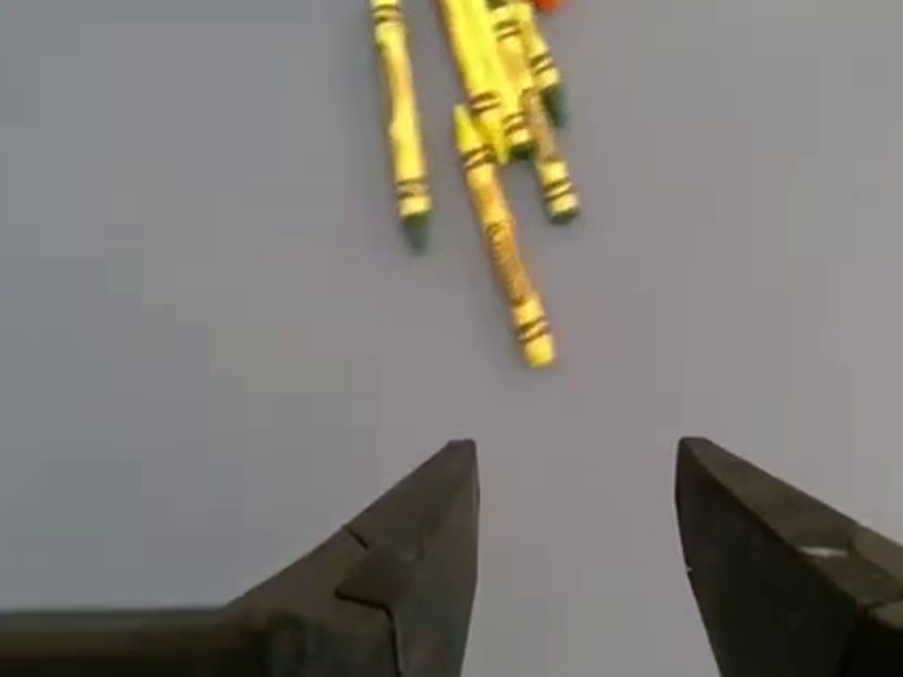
Work out how much the end effector should move sideways and vertically to point at the yellow crayon at column 483, row 100. Use meters. Count right and down as positive.
Answer: -0.020, -0.059
need to line the fingers up with the yellow-green crayon at column 478, row 159, which way, left or right?
Answer: left
how far ahead of the gripper tips is the yellow crayon at column 483, row 100 along its axis
Use meters.
Answer: 0.155
Depth reading at the yellow-green crayon at column 478, row 159? Use meters.
Answer: 0.230
